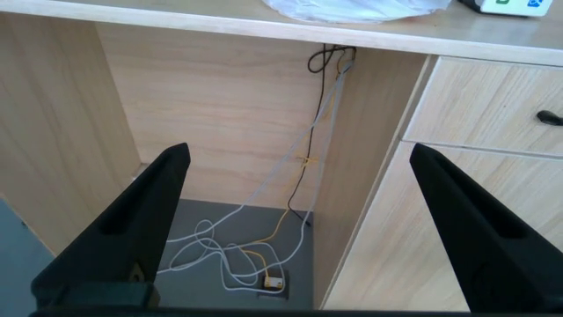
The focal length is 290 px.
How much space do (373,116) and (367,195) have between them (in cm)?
15.5

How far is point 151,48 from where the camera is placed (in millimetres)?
877

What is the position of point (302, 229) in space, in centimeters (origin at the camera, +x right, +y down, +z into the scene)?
(8.3, 28.3, 122.6)

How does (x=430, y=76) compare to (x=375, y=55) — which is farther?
(x=375, y=55)

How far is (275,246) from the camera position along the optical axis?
1.186 m

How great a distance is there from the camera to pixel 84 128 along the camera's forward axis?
2.788ft

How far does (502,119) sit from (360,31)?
22.5 cm

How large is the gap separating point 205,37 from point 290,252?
83.4 cm

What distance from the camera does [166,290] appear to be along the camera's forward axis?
1058 mm

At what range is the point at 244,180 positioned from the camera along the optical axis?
3.995ft

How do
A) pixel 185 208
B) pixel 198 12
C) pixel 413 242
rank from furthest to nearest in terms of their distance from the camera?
pixel 185 208
pixel 413 242
pixel 198 12

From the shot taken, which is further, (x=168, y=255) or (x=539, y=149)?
(x=168, y=255)

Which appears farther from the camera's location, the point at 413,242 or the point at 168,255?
the point at 168,255

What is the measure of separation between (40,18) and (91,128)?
1.003 feet

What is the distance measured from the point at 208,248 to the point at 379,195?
33.65 inches

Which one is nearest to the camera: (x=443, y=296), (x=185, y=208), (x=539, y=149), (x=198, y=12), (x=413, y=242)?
(x=198, y=12)

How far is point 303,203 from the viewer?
1.266 m

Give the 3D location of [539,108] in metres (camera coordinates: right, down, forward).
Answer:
(0.321, -0.066, 0.365)

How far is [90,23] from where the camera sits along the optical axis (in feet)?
2.705

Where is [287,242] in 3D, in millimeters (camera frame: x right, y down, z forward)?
(20, 330, 1196)

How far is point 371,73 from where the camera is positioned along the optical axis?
2.022 ft

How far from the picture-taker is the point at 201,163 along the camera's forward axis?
1.175 meters

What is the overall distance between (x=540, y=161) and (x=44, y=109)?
1.002m
